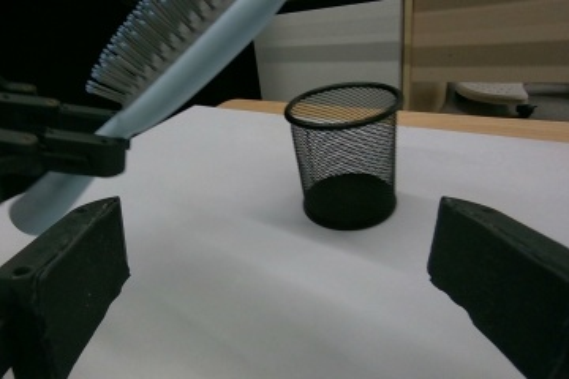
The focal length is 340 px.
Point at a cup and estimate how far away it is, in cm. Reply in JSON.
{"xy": [356, 171], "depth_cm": 25.8}
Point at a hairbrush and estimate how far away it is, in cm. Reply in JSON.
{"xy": [138, 67], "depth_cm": 18.0}
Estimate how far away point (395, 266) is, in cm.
24.5
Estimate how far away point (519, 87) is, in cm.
158.9
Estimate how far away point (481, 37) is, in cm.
117.2
